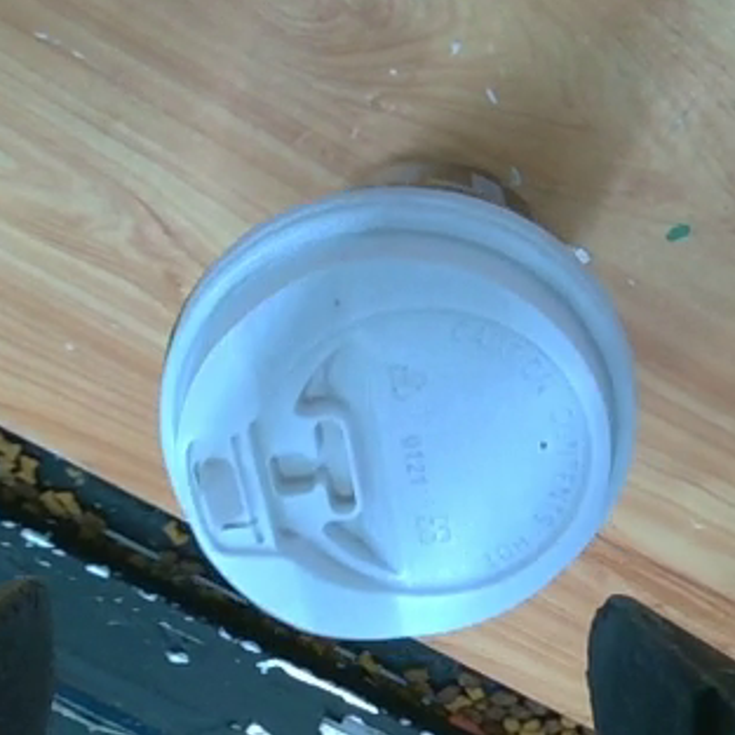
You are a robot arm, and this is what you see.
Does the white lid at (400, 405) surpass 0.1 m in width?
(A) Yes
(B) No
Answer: B
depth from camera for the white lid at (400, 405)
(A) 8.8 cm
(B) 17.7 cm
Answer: B
